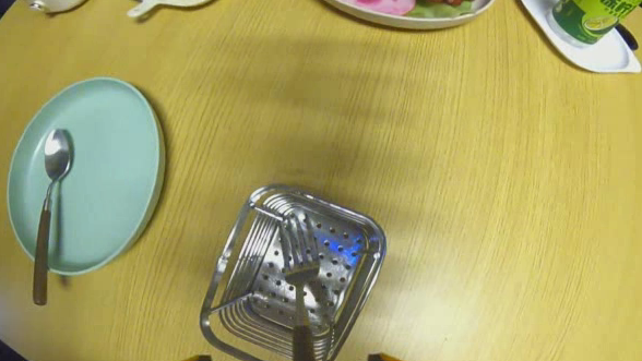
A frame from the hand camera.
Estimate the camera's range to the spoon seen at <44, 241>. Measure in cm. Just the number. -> 25.9
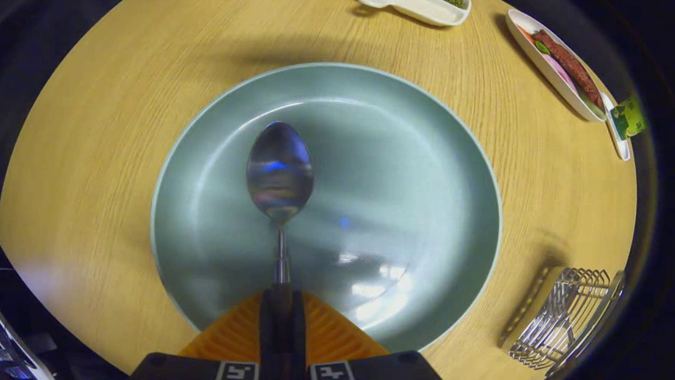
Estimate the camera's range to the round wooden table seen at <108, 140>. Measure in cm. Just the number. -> 15.4
